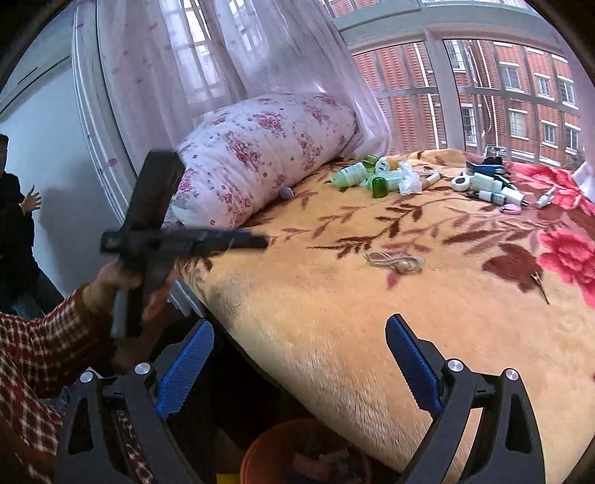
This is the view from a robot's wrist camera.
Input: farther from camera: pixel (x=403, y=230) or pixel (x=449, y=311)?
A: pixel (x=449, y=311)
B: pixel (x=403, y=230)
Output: B
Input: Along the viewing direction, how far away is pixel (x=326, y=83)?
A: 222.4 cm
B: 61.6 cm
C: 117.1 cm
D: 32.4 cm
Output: B
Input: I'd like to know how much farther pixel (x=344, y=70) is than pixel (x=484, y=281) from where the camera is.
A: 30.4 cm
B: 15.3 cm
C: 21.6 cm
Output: A
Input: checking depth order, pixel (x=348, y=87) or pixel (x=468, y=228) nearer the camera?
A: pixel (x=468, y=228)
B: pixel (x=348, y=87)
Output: A
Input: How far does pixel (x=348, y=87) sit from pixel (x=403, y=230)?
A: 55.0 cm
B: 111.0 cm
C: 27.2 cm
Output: A
